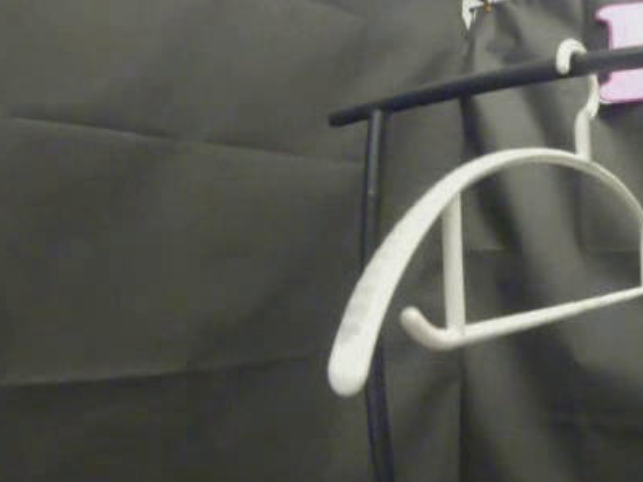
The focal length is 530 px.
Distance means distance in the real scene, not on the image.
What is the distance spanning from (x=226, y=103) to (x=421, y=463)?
85.3cm

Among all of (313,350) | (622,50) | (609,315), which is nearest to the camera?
(622,50)

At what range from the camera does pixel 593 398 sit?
0.789m

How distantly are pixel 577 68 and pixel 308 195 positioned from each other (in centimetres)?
73.6

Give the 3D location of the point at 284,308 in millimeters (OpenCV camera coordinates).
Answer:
(-72, 134, 940)

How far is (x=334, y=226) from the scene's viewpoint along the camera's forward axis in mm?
1018

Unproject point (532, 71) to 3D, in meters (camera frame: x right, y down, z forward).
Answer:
(0.132, -0.134, 0.313)

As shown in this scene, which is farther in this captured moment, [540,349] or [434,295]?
[434,295]

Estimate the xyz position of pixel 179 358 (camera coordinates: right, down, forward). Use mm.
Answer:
(-253, 204, 827)

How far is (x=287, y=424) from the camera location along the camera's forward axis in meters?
0.894

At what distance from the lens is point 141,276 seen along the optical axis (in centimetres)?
81.7

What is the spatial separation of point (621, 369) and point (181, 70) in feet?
3.332

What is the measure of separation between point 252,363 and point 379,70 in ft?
2.469

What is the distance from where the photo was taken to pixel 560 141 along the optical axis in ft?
3.318

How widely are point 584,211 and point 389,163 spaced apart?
0.431 metres

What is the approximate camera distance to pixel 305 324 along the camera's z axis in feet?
3.130

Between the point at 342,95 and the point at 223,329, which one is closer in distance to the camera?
the point at 223,329

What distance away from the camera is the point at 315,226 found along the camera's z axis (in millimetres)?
999

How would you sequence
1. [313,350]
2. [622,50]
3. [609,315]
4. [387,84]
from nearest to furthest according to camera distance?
1. [622,50]
2. [609,315]
3. [313,350]
4. [387,84]

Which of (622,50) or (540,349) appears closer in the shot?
(622,50)

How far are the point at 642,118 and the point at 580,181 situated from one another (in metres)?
0.203

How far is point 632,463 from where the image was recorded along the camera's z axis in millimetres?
699

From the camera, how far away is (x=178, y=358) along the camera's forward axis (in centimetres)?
82.5
